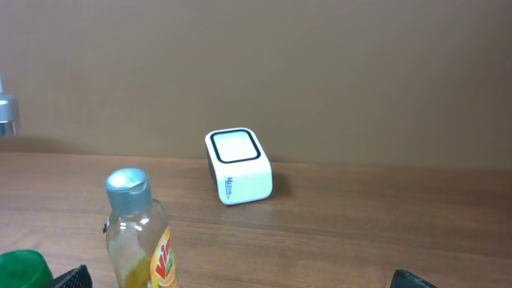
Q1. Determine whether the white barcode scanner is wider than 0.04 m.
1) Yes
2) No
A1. 1

